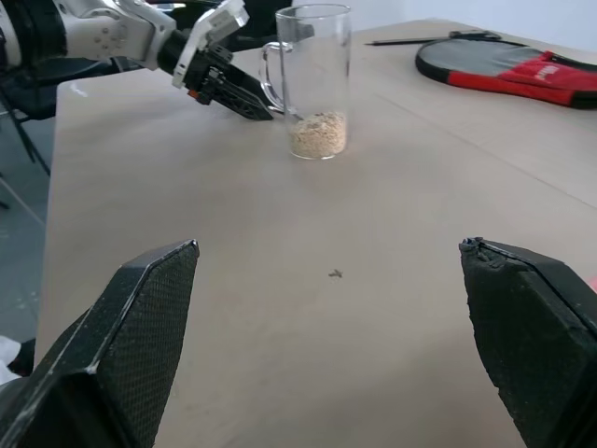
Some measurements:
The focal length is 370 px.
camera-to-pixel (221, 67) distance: 38.6 cm
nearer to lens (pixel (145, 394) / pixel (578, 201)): pixel (145, 394)
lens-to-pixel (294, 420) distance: 15.5 cm
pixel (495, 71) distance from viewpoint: 46.8 cm
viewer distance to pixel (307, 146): 34.2 cm
